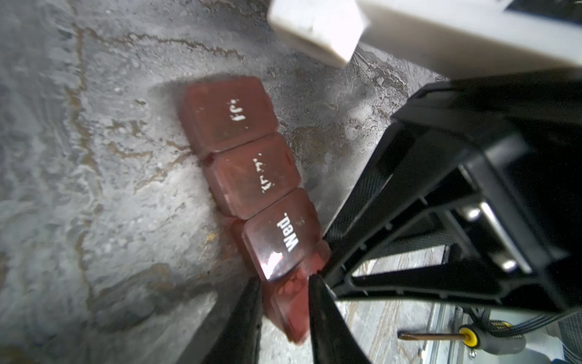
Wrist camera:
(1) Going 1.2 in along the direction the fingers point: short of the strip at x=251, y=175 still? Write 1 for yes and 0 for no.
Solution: 0
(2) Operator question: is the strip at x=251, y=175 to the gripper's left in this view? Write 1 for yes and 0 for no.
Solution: 1
